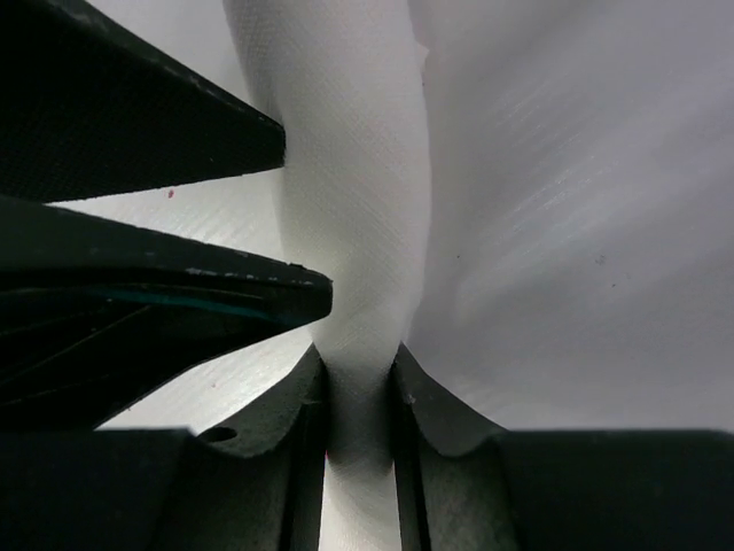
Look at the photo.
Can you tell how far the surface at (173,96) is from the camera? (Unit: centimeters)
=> 8.8 cm
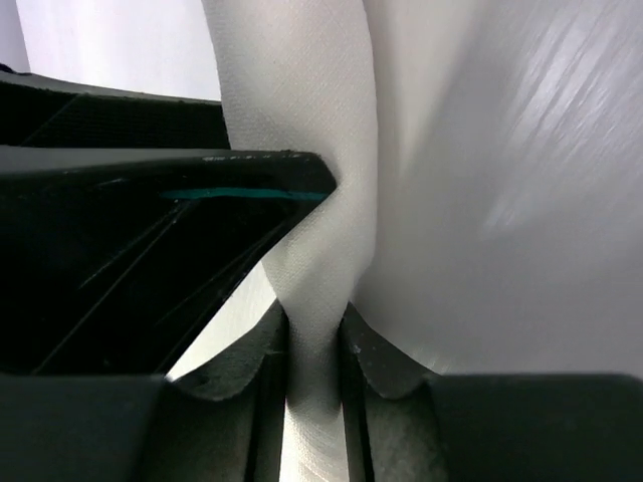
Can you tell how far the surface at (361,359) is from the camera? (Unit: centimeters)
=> 8.4 cm
